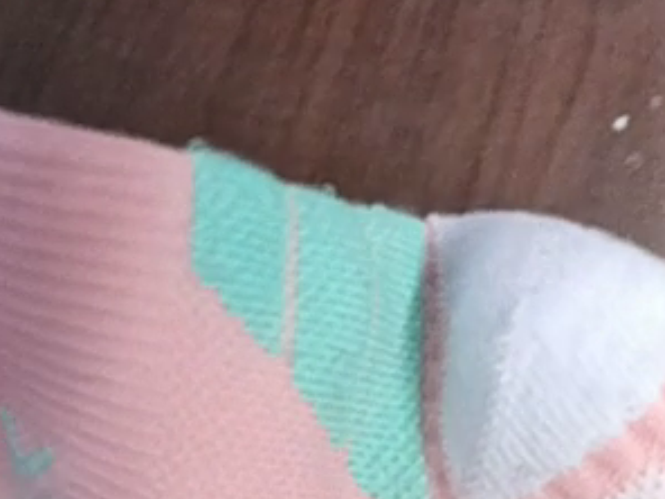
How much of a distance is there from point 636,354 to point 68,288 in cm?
7.4

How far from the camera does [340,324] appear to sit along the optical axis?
9.8 cm

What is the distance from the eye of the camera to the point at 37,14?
0.12 metres

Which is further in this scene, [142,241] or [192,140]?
[192,140]

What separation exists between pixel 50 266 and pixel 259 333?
0.094 feet

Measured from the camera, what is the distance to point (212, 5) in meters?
0.12

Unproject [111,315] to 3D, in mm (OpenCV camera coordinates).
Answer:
(-28, 8, 93)

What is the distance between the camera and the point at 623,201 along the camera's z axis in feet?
0.38

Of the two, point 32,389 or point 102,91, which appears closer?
point 32,389

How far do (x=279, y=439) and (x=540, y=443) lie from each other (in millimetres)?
33

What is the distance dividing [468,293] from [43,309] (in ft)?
0.18

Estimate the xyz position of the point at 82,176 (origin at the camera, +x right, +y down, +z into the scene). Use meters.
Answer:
(-0.033, -0.010, 0.096)

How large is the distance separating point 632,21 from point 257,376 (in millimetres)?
88

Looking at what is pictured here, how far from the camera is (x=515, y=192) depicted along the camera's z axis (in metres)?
0.12

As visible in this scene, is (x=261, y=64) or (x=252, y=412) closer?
(x=252, y=412)

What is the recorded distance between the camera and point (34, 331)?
0.09 metres

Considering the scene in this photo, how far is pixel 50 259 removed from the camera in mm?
94

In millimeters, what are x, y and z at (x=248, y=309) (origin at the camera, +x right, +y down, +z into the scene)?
(-11, 8, 96)

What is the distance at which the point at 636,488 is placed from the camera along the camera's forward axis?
3.53 inches

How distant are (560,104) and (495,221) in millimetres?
28

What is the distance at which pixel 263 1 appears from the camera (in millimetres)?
124
